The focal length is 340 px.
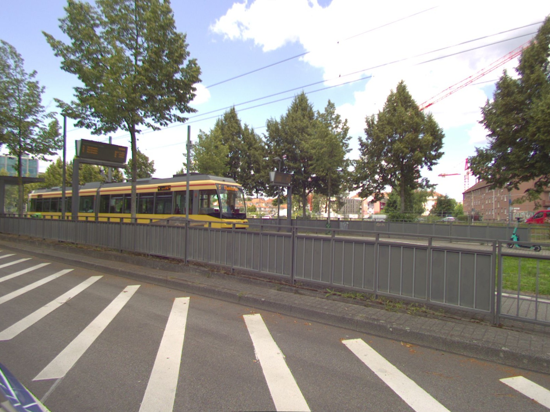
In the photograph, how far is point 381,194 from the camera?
29944 millimetres

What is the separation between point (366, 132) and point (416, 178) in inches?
220

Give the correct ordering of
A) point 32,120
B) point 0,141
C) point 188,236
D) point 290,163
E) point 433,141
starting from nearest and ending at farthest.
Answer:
point 188,236
point 0,141
point 32,120
point 433,141
point 290,163

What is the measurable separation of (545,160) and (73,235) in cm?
2682

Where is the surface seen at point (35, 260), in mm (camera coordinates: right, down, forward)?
(-7275, 1617, 10408)

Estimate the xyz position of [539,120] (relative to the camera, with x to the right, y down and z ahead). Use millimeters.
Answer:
(15495, -4867, 20105)

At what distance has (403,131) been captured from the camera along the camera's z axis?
2637 centimetres

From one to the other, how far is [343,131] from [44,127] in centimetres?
1478

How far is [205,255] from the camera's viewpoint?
704 cm

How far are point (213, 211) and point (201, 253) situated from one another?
33.7 feet

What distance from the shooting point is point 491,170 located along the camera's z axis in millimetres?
24217

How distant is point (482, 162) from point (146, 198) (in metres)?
22.8

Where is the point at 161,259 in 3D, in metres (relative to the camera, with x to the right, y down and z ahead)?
(-2.66, 1.21, 8.03)

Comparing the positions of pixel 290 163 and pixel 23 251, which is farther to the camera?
pixel 290 163

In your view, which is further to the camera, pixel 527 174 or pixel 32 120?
pixel 527 174

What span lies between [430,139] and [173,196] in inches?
722

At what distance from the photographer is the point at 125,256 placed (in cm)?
878

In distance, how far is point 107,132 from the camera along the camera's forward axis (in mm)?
10591

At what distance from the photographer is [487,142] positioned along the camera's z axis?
24.4 m

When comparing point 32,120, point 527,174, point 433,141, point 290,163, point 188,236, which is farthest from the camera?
point 290,163

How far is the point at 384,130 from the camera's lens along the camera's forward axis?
26.7 meters

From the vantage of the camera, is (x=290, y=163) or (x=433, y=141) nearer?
(x=433, y=141)

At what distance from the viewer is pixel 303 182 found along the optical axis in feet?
113
